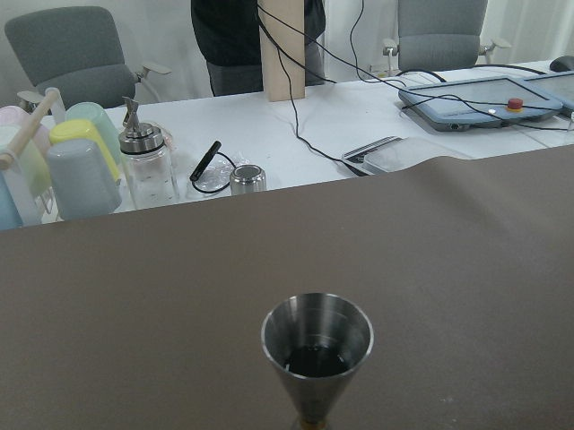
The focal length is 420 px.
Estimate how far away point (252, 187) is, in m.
0.641
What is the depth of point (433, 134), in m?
0.869
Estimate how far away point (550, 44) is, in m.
2.364
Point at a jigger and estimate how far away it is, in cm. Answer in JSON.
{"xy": [316, 335], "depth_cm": 20.1}
